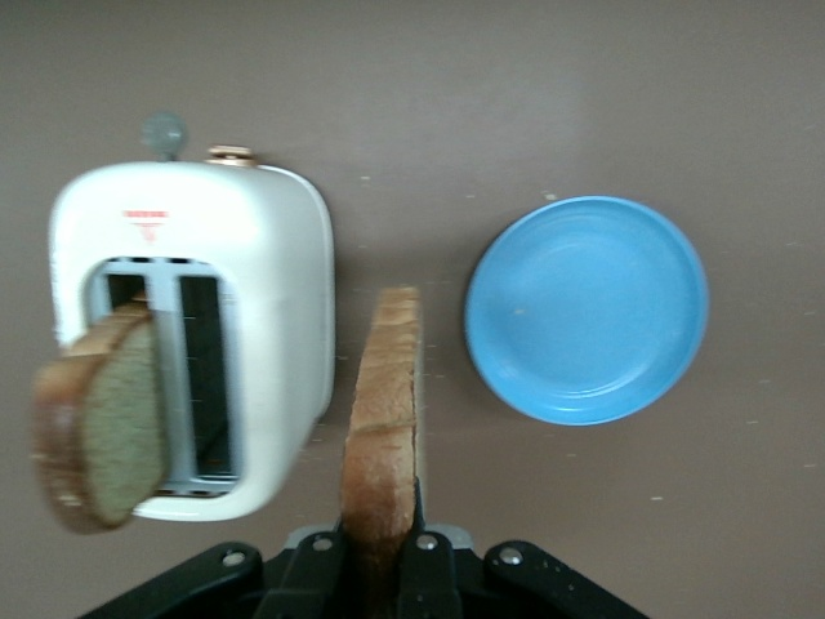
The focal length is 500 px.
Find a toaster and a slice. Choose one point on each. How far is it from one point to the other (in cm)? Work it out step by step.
Toaster: pixel (224, 245), depth ~ 27.1 cm
Slice: pixel (98, 454), depth ~ 23.9 cm
Gap across the image ~ 11.6 cm
Depth gap = 27.1 - 23.9 = 3.2 cm
Total distance = sqrt(gap across the image**2 + depth gap**2) = sqrt(11.6**2 + 3.2**2) = 12.0 cm
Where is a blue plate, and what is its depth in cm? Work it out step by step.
Position in the image: (585, 316)
Edge pixels: (475, 366), (697, 255)
Apparent size = sqrt((697 - 475)**2 + (366 - 255)**2) = 248 px
Real size ~ 20.1 cm
Distance = focal length * real size / apparent size = 500 * 20.1 / 248 = 40.5 cm
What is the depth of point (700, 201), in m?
0.418
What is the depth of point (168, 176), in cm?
26.4
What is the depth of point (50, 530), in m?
0.505
